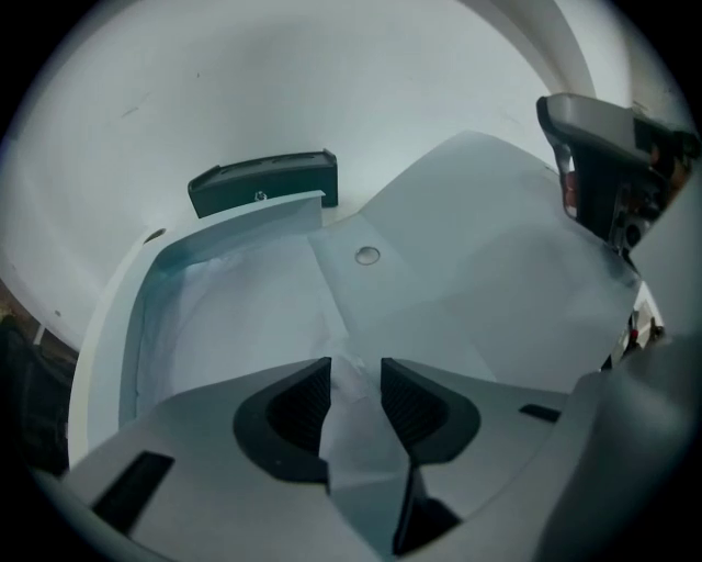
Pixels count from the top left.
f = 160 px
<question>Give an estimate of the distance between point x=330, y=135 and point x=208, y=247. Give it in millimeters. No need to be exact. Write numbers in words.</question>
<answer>three hundred twenty-nine millimetres</answer>
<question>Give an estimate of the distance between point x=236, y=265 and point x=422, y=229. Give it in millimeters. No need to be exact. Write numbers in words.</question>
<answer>two hundred eleven millimetres</answer>
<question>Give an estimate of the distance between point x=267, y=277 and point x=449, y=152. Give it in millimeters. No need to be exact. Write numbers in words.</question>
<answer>two hundred forty-seven millimetres</answer>
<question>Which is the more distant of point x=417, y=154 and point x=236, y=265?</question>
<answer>point x=417, y=154</answer>
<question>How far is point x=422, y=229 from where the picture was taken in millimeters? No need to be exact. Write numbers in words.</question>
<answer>one hundred sixty millimetres</answer>
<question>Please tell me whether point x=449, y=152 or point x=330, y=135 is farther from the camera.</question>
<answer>point x=330, y=135</answer>
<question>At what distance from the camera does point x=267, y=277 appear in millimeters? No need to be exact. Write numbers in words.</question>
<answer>one hundred sixty-three millimetres</answer>
